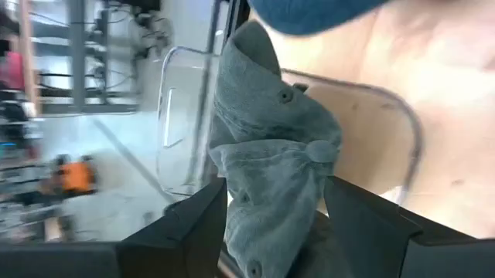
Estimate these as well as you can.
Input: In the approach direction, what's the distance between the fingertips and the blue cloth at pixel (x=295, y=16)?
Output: 0.185 m.
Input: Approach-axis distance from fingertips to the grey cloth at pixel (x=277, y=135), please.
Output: 0.050 m.
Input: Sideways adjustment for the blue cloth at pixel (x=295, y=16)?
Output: 0.035 m right.
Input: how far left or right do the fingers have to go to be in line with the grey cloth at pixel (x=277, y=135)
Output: 0.007 m right.
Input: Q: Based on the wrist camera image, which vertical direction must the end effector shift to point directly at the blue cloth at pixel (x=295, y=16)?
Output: Up.
